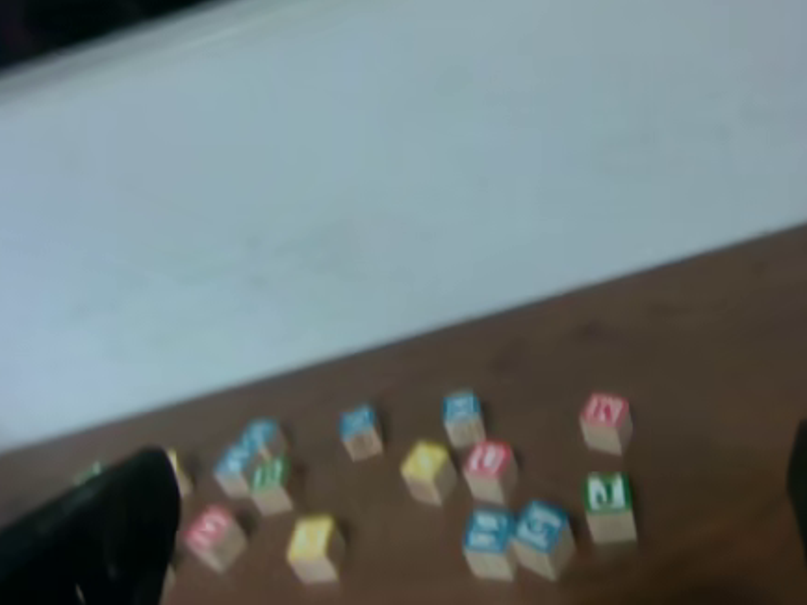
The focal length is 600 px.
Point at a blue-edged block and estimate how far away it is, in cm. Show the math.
Position in the image: (492, 524)
Endpoints: (466, 531), (512, 531)
Size in pixels = 512 - 466 = 46 px
True size ≈ 3.2 cm
Depth = focal length × true size / size in pixels = 600 × 3.2 / 46 = 41.7 cm
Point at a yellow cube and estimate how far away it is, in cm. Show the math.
Position in the image: (429, 474)
Endpoints: (412, 494), (446, 451)
Size in pixels = √((446 - 412)² + (494 - 451)²) = 55 px
True size ≈ 4.5 cm
Depth = focal length × true size / size in pixels = 600 × 4.5 / 55 = 49.1 cm
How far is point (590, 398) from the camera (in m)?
0.53
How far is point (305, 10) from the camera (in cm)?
52.8
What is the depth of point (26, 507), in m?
0.61
